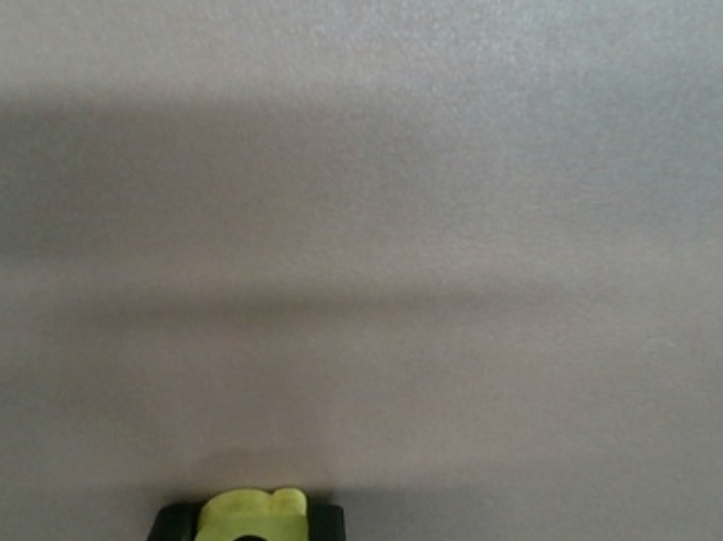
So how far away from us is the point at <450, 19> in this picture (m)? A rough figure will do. About 0.13 metres
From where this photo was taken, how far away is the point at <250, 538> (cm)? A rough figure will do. About 15 centimetres
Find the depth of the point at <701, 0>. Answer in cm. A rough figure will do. About 14 centimetres
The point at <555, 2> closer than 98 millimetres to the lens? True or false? False
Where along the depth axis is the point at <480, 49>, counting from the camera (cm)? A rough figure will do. About 14 centimetres
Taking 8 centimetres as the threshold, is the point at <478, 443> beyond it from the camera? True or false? True
